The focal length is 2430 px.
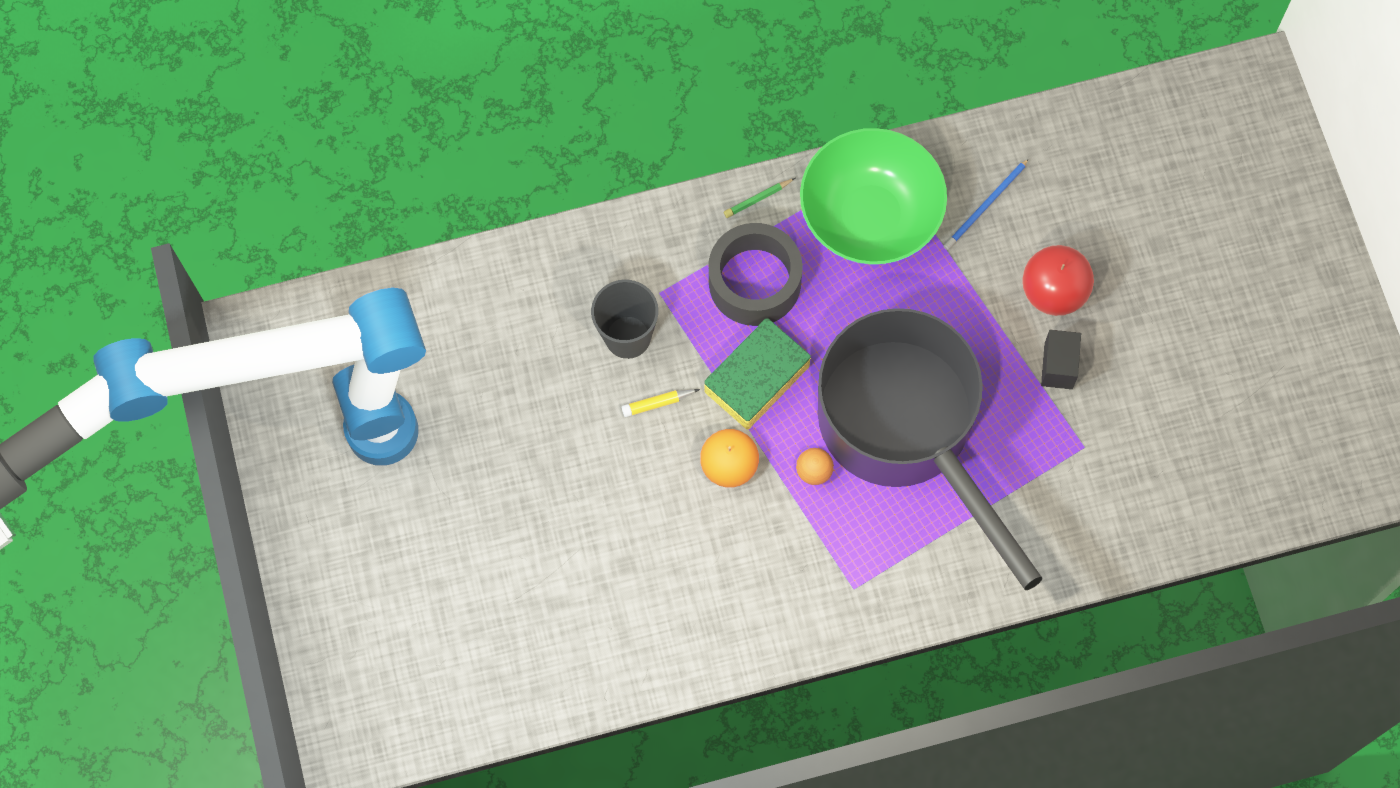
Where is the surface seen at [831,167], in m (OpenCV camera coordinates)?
(0.144, -0.249, 2.668)

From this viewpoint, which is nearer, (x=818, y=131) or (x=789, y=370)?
(x=789, y=370)

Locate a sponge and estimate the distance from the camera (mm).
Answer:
[757,373], 2584 mm

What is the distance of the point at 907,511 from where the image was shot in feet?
8.435

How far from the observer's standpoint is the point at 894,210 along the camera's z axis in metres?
2.674

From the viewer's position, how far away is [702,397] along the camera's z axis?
2.615 m

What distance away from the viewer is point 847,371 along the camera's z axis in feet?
8.583

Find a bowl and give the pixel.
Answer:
(873, 196)

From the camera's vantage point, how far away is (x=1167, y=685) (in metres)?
2.216

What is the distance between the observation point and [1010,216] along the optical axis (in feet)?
8.779

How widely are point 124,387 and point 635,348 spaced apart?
537 mm

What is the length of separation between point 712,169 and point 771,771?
65.00 inches

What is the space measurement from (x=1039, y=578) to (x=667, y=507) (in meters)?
0.409

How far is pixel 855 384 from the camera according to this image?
261.1 cm

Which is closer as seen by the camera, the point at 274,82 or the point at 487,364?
the point at 487,364

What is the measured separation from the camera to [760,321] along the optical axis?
262.6 centimetres

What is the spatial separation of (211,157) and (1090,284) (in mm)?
1620

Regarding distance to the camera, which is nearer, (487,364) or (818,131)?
(487,364)

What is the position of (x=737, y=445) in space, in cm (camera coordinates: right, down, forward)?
(3.9, 5.4, 253.9)
